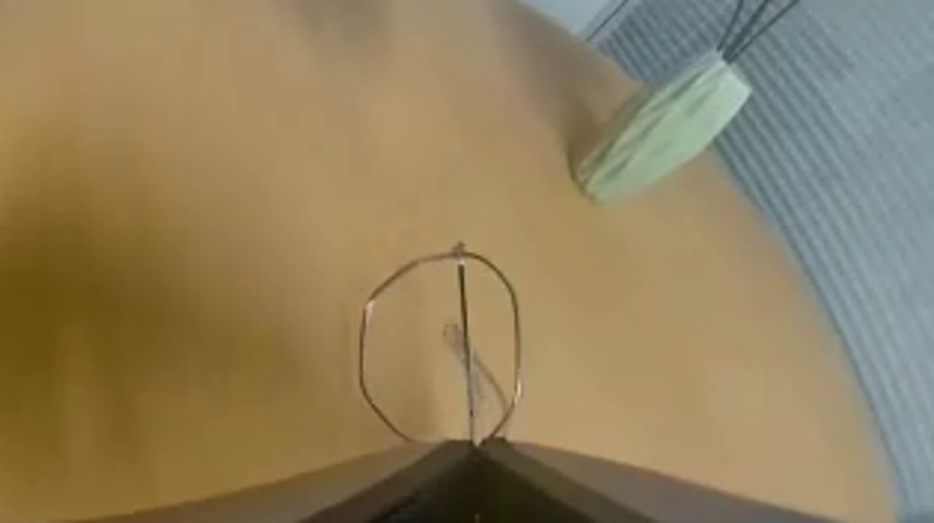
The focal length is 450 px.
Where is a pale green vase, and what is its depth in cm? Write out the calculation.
Position in the image: (667, 126)
Endpoints: (639, 93), (683, 164)
Size in pixels = √((683 − 639)² + (164 − 93)²) = 84 px
Real size ≈ 5.1 cm
Depth = focal length × real size ÷ size in pixels = 450 × 5.1 ÷ 84 = 27.3 cm
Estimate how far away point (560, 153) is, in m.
0.325
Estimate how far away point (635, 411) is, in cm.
23.1
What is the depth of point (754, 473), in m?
0.266
